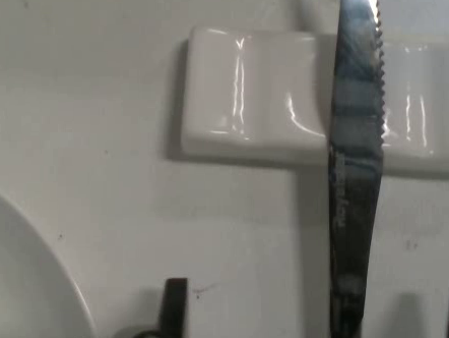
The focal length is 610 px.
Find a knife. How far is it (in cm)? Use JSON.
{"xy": [359, 86], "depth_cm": 19.4}
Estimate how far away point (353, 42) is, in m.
0.194
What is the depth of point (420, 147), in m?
0.203
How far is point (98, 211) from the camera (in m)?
0.212
